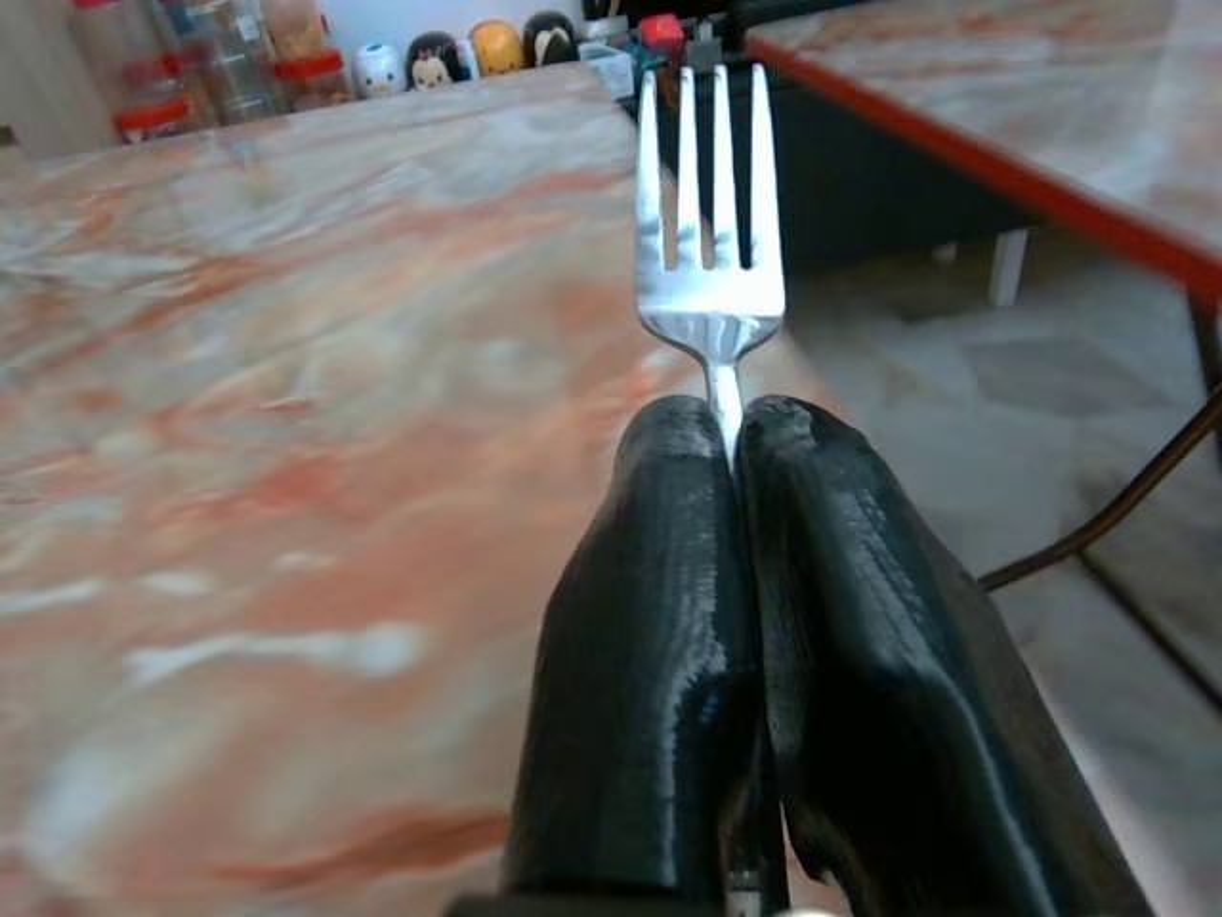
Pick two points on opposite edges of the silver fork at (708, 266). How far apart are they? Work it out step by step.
True span ≈ 2.4 cm
Edge pixels: (636, 266), (779, 266)
Span in pixels = 779 − 636 = 143 px
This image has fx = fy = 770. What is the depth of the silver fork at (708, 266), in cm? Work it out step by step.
Depth = focal length × true span / span in pixels = 770 × 2.4 / 143 = 12.9 cm
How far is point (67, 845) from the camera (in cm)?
15.5
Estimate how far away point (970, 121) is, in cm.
42.8
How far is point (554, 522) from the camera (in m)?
0.211
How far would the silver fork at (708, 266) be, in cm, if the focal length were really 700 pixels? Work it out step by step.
Depth = focal length × true span / span in pixels = 700 × 2.4 / 143 = 11.7 cm
